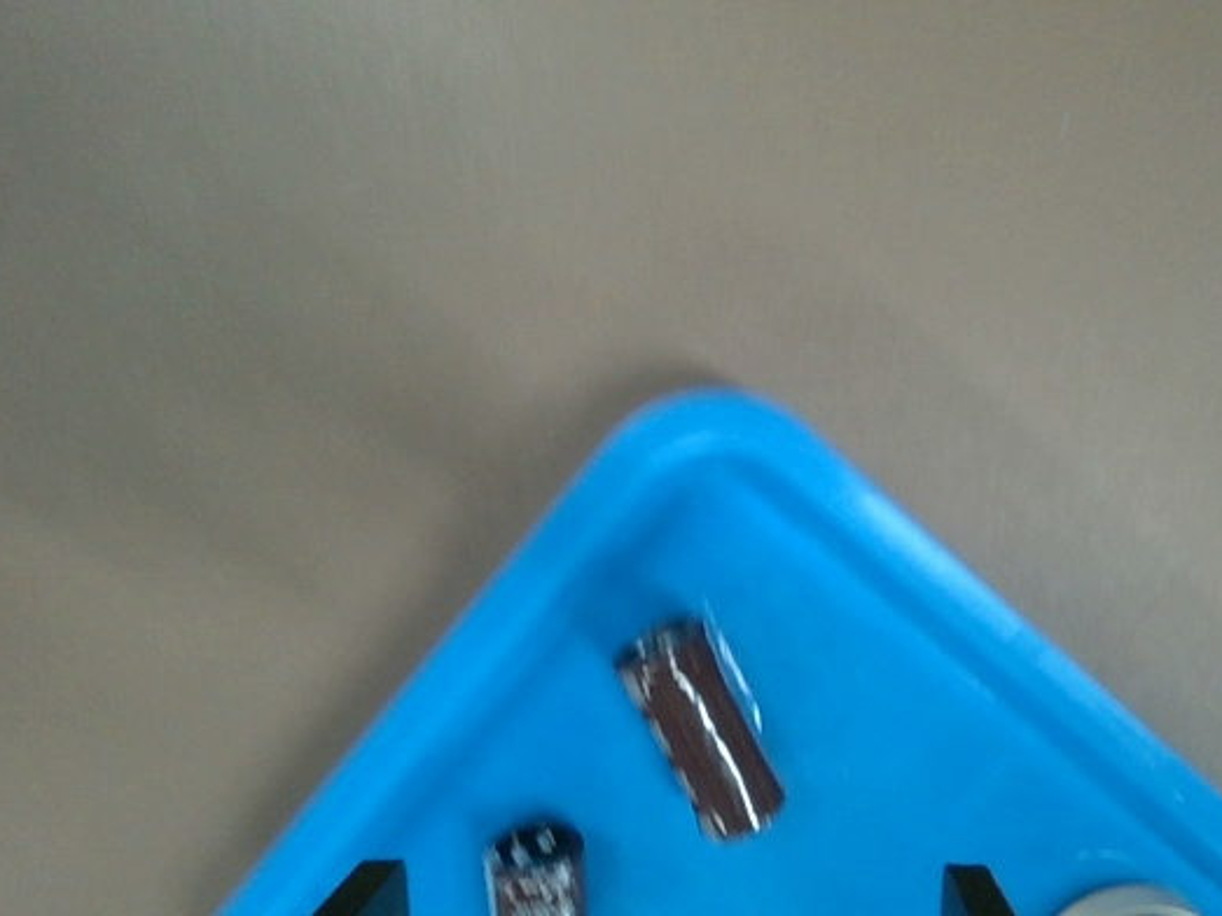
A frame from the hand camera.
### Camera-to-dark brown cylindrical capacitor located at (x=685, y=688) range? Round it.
25 centimeters.

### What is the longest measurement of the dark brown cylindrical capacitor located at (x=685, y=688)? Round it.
7 centimeters.

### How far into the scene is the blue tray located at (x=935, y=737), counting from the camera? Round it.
29 centimeters.

